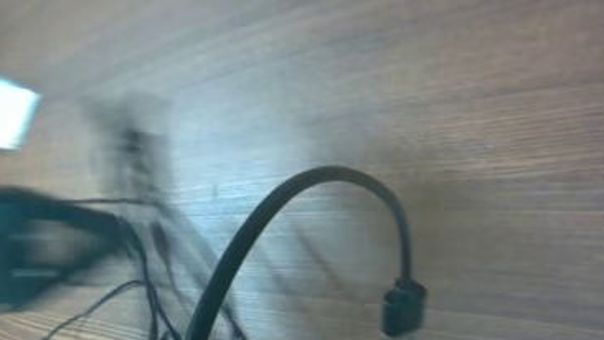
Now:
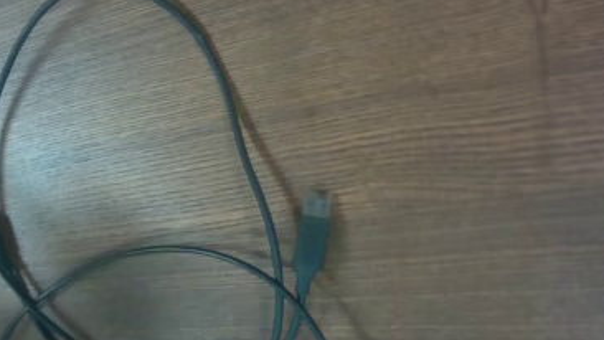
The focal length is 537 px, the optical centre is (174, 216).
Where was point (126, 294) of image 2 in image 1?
[405, 225]
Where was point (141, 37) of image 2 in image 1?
[463, 13]
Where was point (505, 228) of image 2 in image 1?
out of view
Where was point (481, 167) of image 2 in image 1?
out of view
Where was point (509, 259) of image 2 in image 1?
out of view
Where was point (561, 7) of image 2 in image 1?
out of view
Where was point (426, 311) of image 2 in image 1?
out of view
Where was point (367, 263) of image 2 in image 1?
out of view
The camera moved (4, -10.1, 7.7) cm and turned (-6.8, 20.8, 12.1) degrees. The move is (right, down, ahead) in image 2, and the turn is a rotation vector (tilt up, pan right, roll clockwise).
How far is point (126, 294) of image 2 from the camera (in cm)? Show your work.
In image 1: (405, 225)
Lens distortion: small
With the camera's turn undone = (405, 225) rotated by (6.8, -20.8, -12.1) degrees = (190, 137)
Parallax in y = 137 - 294 = -157 px
Pixels from centre = 137 - 216 = -79 px
Depth = (focal length * move down - pixels from centre * move ahead) / parallax = (537 * (-10.1) - (-79) * 7.7) / (-157) = (-5423.7 - (-608.3)) / (-157) = -4815.4 / (-157) = 30.7 cm
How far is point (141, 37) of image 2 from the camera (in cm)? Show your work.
In image 1: (463, 13)
Lens distortion: small
With the camera's turn undone = (463, 13) rotated by (6.8, -20.8, -12.1) degrees = (204, -73)
Parallax in y = -73 - 37 = -110 px
Pixels from centre = -73 - 216 = -289 px
Depth = (focal length * move down - pixels from centre * move ahead) / parallax = (537 * (-10.1) - (-289) * 7.7) / (-110) = (-5423.7 - (-2225.3)) / (-110) = -3198.4 / (-110) = 29.1 cm
